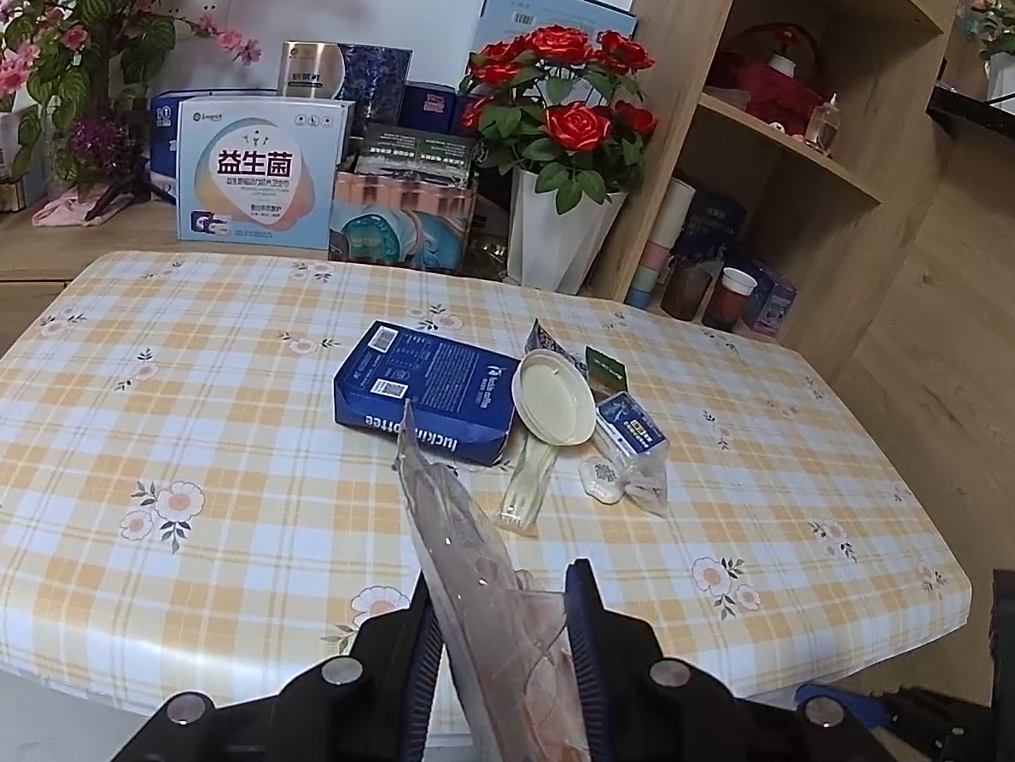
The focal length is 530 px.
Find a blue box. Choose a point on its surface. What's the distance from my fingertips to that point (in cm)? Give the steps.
Where the fingertips would meet: at (501, 575), depth: about 13.1 cm
Blue box: at (456, 384), depth: about 45.4 cm
Forward = object depth - fingertip depth = 45.4 - 13.1 = 32.3 cm
Right of the fingertips: about -4.0 cm
Down from the fingertips: about -8.1 cm
Total distance = sqrt(forward^2 + right^2 + down^2) = sqrt(32.3^2 + (-4.0)^2 + (-8.1)^2) = 33.5 cm
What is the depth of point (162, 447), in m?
0.36
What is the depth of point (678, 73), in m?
0.59
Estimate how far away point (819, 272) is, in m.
0.84
